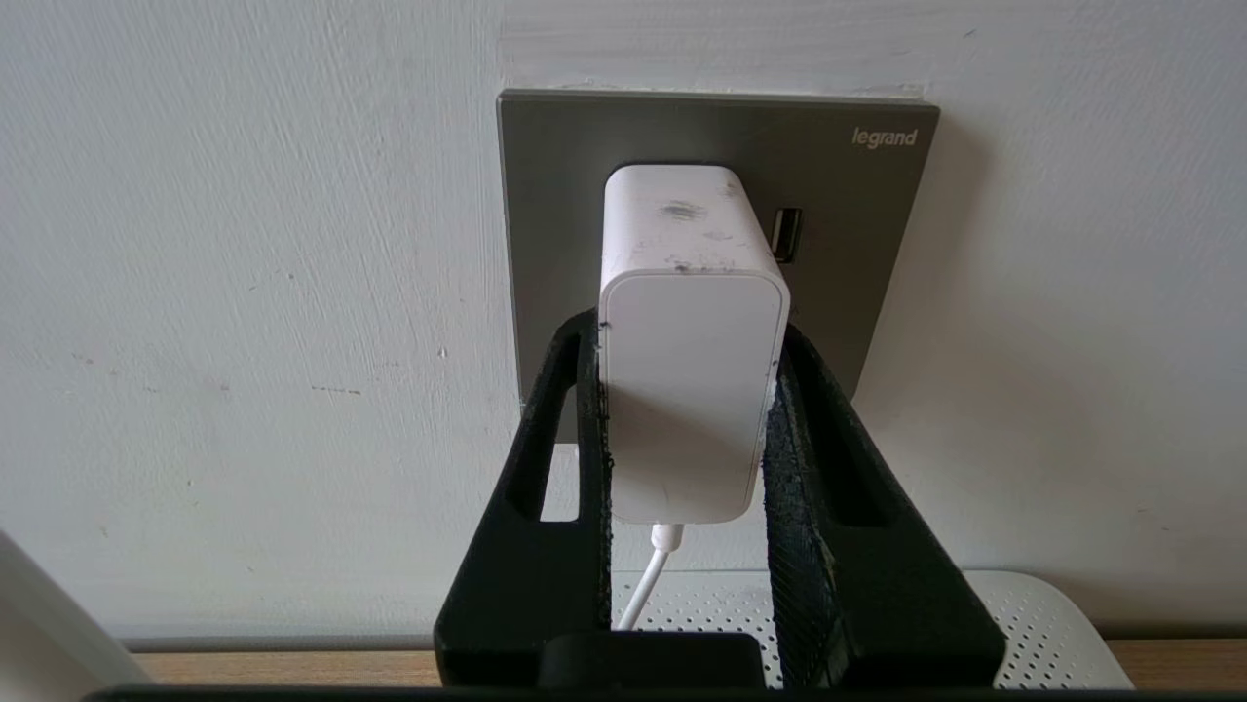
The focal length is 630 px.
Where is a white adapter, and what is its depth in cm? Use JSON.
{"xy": [692, 389], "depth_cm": 10.9}
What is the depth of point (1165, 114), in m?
0.134
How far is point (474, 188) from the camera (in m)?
0.141
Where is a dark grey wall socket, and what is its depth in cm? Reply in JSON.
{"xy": [566, 196], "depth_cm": 13.5}
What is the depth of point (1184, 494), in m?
0.207
